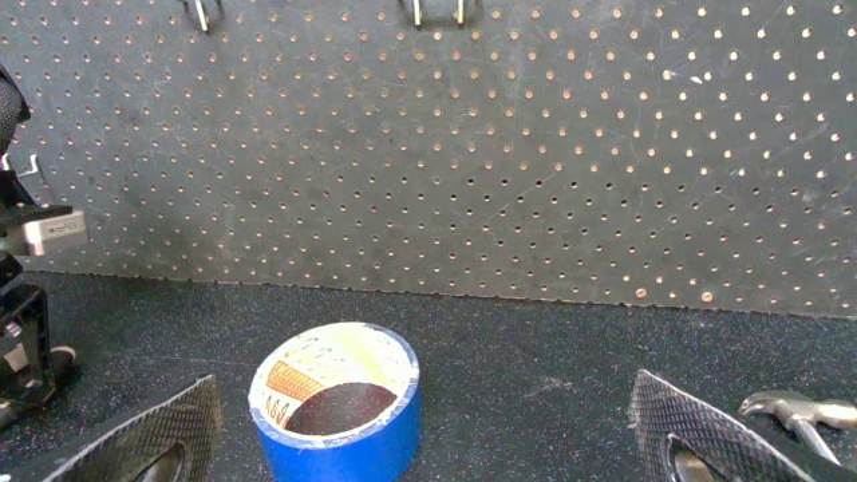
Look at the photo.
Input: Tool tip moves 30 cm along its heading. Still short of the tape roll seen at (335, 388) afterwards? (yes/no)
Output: No.
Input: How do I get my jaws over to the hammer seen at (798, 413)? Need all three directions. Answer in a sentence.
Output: Using the gripper's own axes, the move from the fingertips to the hammer seen at (798, 413) is 21.8 cm right, 13.6 cm down and 11.1 cm forward.
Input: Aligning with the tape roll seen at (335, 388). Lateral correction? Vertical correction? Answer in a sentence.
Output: The sideways and vertical offset from the gripper's axis to the tape roll seen at (335, 388) is 6.3 cm left and 14.9 cm down.
